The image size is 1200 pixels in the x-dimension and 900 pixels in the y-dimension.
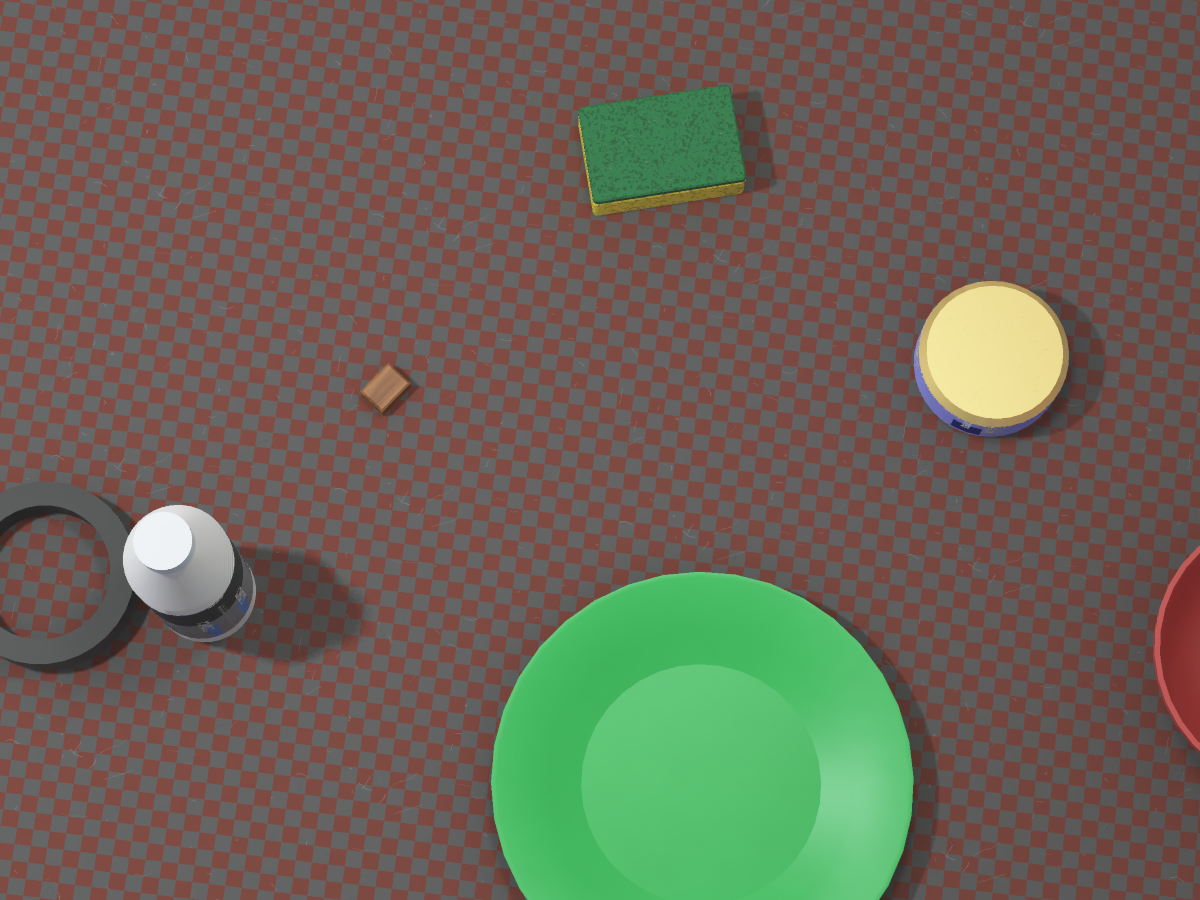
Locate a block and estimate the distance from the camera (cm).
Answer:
[385, 389], 167.5 cm

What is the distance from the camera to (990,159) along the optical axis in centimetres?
171.6

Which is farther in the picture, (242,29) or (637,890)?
(242,29)

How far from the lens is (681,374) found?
1.689 m

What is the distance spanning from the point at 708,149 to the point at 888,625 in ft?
0.954

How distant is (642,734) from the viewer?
64.70 inches

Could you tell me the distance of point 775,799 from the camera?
1.636 m

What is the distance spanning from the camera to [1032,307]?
166.2cm

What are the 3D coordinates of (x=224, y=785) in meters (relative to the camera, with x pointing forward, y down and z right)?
(1.641, 0.187, -0.210)

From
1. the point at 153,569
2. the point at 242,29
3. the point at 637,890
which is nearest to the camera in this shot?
the point at 153,569

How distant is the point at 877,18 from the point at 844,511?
0.297 metres

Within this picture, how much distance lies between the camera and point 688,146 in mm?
1685

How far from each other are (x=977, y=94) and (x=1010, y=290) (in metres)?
0.133

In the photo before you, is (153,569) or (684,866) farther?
(684,866)

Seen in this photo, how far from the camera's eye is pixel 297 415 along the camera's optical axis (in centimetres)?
168.4

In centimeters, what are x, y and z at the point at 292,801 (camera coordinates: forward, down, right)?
(163.9, 19.6, -17.2)

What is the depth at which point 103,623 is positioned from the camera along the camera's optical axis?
64.37 inches

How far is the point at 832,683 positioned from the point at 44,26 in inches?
23.67
